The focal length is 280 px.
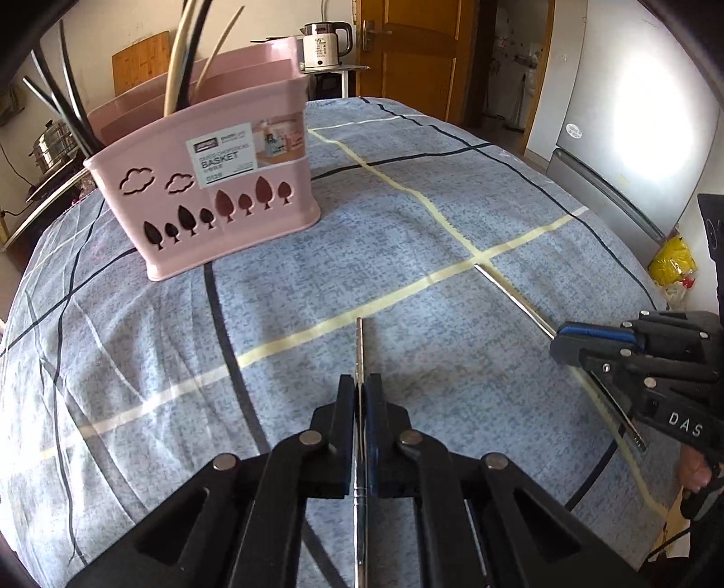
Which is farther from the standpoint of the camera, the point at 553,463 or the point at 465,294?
the point at 465,294

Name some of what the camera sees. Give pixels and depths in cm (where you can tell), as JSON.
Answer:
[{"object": "pink utensil basket", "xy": [212, 198], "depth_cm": 15.0}, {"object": "blue checked tablecloth", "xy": [453, 316], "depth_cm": 14.9}, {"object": "grey fridge", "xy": [633, 113]}]

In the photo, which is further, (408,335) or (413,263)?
(413,263)

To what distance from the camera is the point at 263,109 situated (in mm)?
118

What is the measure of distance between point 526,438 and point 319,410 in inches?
3.99

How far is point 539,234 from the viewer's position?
195 millimetres

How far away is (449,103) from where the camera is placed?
1.311 meters

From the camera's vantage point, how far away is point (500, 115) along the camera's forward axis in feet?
8.203

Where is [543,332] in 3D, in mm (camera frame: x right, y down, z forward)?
(113, 13, 143)

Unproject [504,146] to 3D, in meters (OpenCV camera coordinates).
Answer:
(1.488, -1.668, 2.175)

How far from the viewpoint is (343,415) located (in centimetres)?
9.1

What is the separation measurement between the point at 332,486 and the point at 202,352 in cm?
10.7

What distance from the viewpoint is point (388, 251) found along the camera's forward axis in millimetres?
178

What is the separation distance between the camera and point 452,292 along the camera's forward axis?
0.520 feet

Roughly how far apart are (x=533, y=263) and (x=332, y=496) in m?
0.195

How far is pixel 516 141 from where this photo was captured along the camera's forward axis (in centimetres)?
235.3

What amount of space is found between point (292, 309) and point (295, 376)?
1.57 inches
